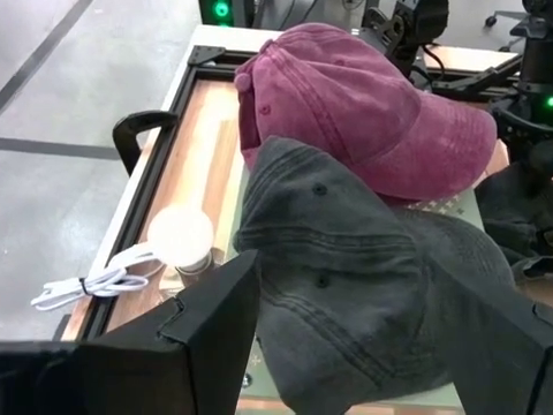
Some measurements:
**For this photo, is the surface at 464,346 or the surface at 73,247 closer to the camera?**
It looks like the surface at 464,346 is nearer.

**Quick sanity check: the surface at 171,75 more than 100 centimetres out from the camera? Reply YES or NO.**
YES

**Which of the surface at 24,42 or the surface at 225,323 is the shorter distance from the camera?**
It's the surface at 225,323.

